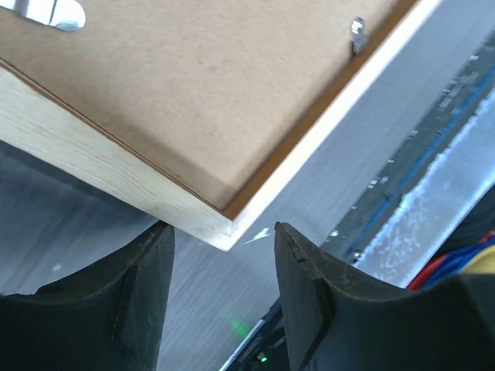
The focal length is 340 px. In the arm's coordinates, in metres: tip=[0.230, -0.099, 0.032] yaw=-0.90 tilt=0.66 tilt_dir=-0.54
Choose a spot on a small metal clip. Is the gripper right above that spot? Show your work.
Small metal clip: at (358, 38)
Going straight down, the gripper lands at: (212, 216)
Gap right in the image ~ 0.092 m
Gap up in the image ~ 0.063 m
Image right, in the arm's axes = (cos(yaw), sin(yaw)) = (cos(-0.90), sin(-0.90)) = (0.622, -0.783)
Image up, in the arm's axes = (-sin(yaw), cos(yaw)) = (0.783, 0.622)
Move = gap right * image right + gap up * image up = 0.092 * (0.622, -0.783) + 0.063 * (0.783, 0.622) = (0.107, -0.033) m
New position = tip + move = (0.230, -0.099) + (0.107, -0.033) = (0.337, -0.132) m
Distance to move = sqrt(0.107**2 + (-0.033)**2) = 0.112 m
Lined up (within 0.02 m)? 0.112 >= 0.02, so no
